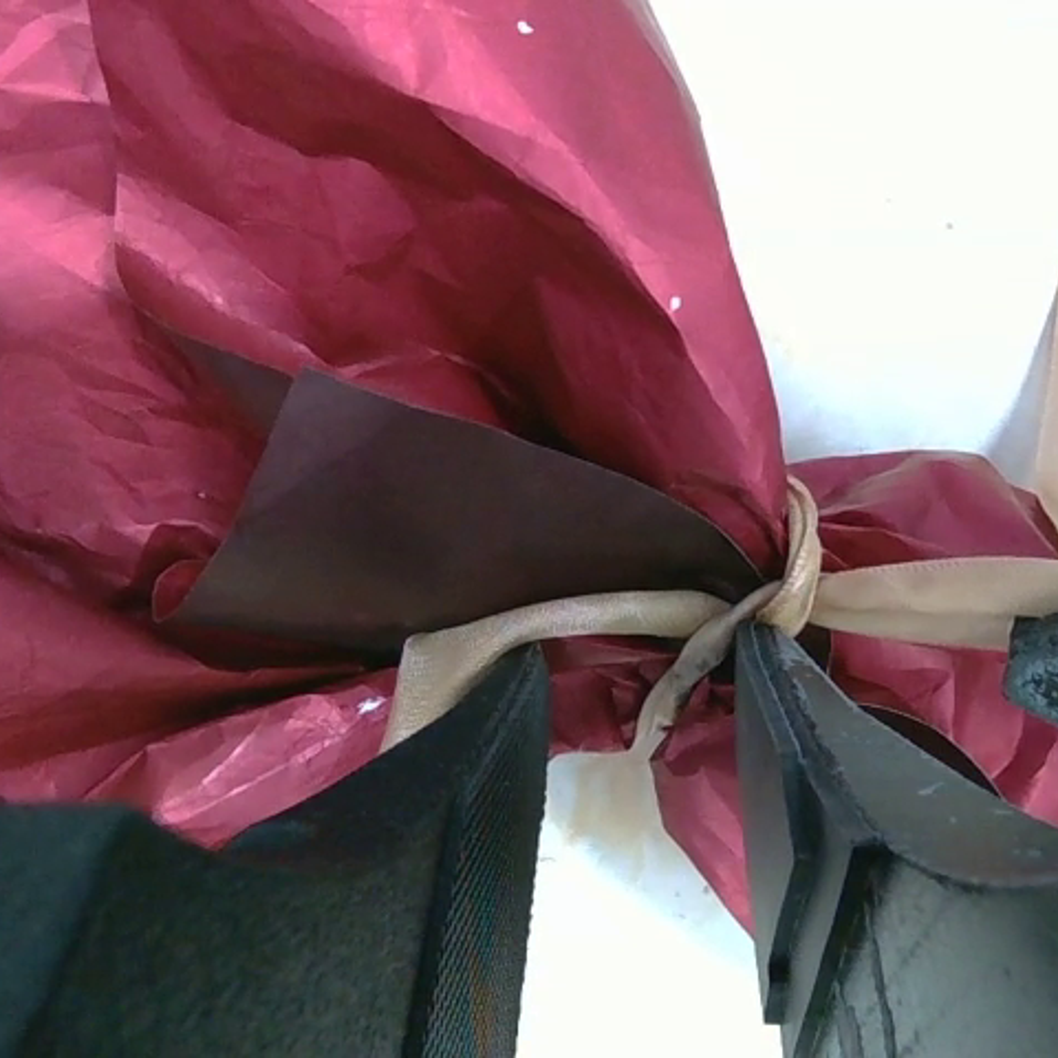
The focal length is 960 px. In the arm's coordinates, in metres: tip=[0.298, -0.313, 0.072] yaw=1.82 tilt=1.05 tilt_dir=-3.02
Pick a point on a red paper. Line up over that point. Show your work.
Red paper: pixel (386, 188)
Going straight down, the gripper lands at: (653, 652)
Gap right in the image: about -0.042 m
Gap up in the image: about 0.061 m
Image right, in the arm's axes = (cos(yaw), sin(yaw)) = (cos(1.82), sin(1.82)) = (-0.247, 0.969)
Image up, in the arm's axes = (-sin(yaw), cos(yaw)) = (-0.969, -0.247)
Move = gap right * image right + gap up * image up = -0.042 * (-0.247, 0.969) + 0.061 * (-0.969, -0.247) = (-0.049, -0.056) m
New position = tip + move = (0.298, -0.313) + (-0.049, -0.056) = (0.249, -0.369) m
Distance to move = sqrt((-0.049)^2 + (-0.056)^2) = 0.074 m
Lined up already (within 0.02 m)? 0.074 >= 0.02, so no
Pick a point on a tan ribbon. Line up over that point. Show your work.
Tan ribbon: pixel (944, 605)
Going straight down, the gripper lands at: (653, 652)
Gap right in the image: about 0.035 m
Gap up in the image: about 0.005 m
Image right, in the arm's axes = (cos(yaw), sin(yaw)) = (cos(1.82), sin(1.82)) = (-0.247, 0.969)
Image up, in the arm's axes = (-sin(yaw), cos(yaw)) = (-0.969, -0.247)
Move = gap right * image right + gap up * image up = 0.035 * (-0.247, 0.969) + 0.005 * (-0.969, -0.247) = (-0.013, 0.033) m
New position = tip + move = (0.298, -0.313) + (-0.013, 0.033) = (0.285, -0.280) m
Distance to move = sqrt((-0.013)^2 + 0.033^2) = 0.035 m
Lined up already (within 0.02 m)? 0.035 >= 0.02, so no
